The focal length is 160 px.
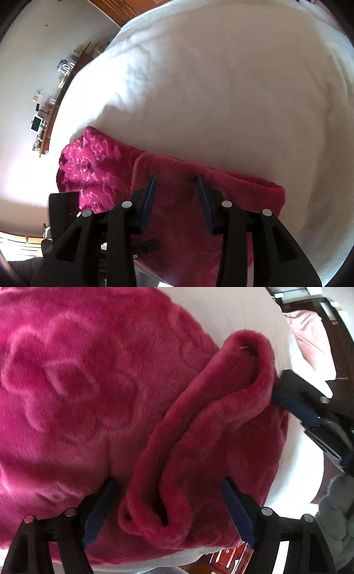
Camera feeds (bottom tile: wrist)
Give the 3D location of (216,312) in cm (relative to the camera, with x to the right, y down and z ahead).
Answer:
(5.1, -14.7, 15.6)

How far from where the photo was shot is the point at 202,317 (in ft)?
0.47

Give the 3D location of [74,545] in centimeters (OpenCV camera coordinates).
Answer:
(-4.1, 4.7, 4.3)

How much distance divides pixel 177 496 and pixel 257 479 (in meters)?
0.08

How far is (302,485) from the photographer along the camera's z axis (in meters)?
0.43

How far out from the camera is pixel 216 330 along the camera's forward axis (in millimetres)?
158

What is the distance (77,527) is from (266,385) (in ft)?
0.47

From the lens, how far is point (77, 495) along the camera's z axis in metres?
0.09

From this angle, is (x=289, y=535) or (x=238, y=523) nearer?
(x=289, y=535)

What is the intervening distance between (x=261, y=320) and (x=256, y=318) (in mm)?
25

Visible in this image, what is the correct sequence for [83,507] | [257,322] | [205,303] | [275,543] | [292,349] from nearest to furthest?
[275,543], [83,507], [205,303], [257,322], [292,349]

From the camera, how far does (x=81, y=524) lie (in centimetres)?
6.0

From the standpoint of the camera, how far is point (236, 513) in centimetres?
8.3

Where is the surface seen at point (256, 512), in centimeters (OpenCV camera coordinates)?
(4.5, 4.4, 7.3)

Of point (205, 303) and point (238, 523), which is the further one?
point (205, 303)

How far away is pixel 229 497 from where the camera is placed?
9.5 centimetres

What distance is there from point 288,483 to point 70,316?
1.871 feet

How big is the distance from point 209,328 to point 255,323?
0.483ft

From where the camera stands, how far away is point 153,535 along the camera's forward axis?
0.262ft

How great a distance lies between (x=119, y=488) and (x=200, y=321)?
0.582 feet

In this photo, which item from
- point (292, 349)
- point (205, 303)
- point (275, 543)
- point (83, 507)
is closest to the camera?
point (275, 543)

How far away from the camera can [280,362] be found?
29.4 cm
